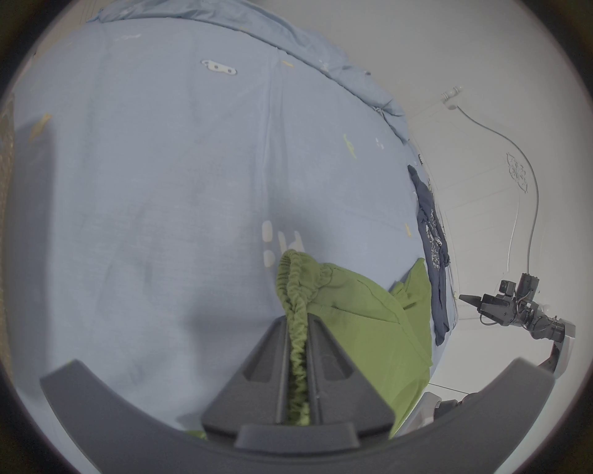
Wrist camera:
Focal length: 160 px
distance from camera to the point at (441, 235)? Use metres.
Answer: I'd estimate 0.513 m.
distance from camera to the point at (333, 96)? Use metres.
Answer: I'd estimate 0.293 m.
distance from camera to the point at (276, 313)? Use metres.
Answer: I'd estimate 0.111 m.
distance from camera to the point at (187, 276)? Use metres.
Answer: I'd estimate 0.085 m.
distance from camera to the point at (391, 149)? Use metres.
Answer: I'd estimate 0.431 m.
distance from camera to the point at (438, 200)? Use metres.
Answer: I'd estimate 0.746 m.
